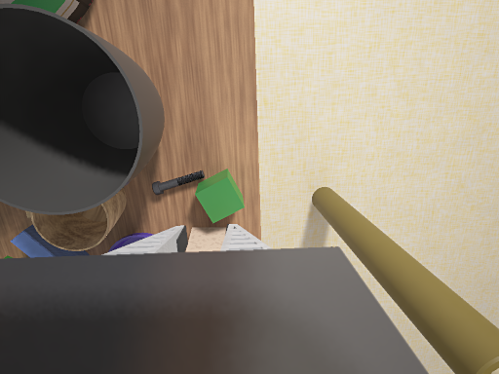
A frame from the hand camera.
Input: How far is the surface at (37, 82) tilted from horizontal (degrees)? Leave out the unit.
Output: 80
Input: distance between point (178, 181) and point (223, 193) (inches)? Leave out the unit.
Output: 1.8
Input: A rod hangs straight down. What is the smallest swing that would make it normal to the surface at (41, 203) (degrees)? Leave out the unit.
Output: 90
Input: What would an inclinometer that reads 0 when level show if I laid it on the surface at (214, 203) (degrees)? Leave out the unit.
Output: 0
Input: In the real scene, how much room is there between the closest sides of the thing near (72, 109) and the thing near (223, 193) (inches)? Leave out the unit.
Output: 1.8
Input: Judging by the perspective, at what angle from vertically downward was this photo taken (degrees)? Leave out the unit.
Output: 18
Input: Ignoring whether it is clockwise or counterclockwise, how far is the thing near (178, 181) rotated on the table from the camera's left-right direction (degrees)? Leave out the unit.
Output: 17
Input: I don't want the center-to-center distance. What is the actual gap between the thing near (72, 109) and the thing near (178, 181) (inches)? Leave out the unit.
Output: 1.1
